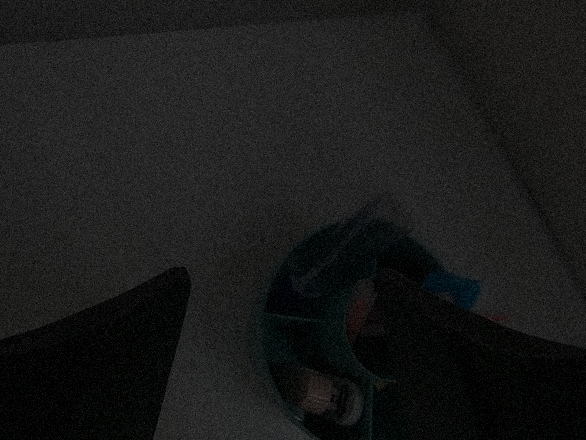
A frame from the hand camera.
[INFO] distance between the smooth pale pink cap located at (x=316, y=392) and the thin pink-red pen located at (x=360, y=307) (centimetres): 5.7
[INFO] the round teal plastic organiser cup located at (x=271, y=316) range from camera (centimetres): 23.1
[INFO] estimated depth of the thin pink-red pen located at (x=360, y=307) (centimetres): 22.1
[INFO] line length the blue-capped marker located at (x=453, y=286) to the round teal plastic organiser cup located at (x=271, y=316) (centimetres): 12.0
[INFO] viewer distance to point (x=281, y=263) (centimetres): 24.8
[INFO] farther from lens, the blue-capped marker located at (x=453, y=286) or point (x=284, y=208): point (x=284, y=208)
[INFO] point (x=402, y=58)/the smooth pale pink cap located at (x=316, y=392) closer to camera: smooth pale pink cap located at (x=316, y=392)
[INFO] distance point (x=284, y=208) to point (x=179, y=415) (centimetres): 19.2
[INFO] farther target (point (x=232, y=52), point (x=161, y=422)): point (x=232, y=52)
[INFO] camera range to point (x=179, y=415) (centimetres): 27.1
